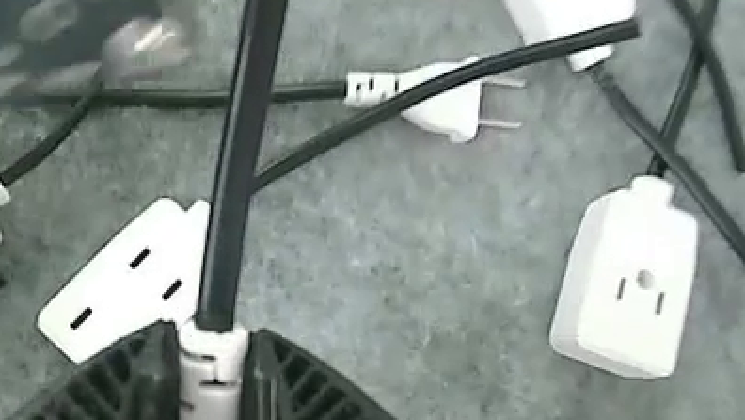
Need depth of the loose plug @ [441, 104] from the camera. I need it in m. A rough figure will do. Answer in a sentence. Seen from the camera, the loose plug @ [441, 104] lies at a depth of 0.24m.
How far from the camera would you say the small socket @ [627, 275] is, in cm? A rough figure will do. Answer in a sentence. Seen from the camera, the small socket @ [627, 275] lies at a depth of 24cm.
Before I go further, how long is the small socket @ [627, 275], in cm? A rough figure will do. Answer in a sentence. The object referred to as the small socket @ [627, 275] is roughly 6cm long.
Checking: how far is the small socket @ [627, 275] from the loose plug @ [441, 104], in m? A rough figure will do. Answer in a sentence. In the real scene, the small socket @ [627, 275] and the loose plug @ [441, 104] are separated by 0.07m, point to point.
